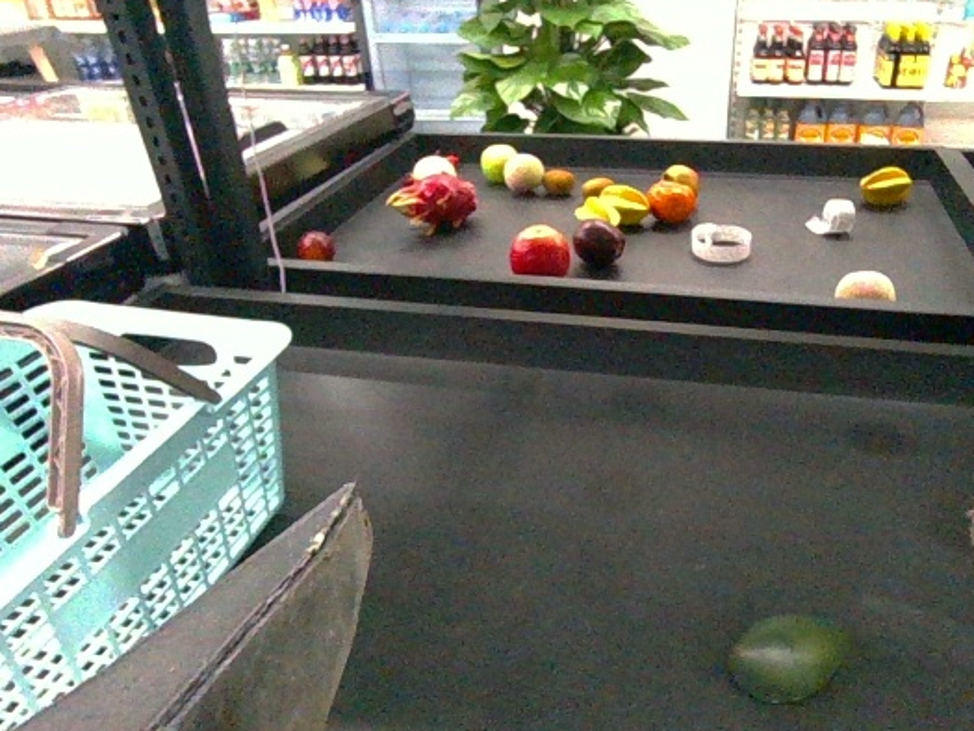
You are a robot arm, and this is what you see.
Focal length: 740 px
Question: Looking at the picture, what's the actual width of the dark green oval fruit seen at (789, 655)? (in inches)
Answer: 2.6

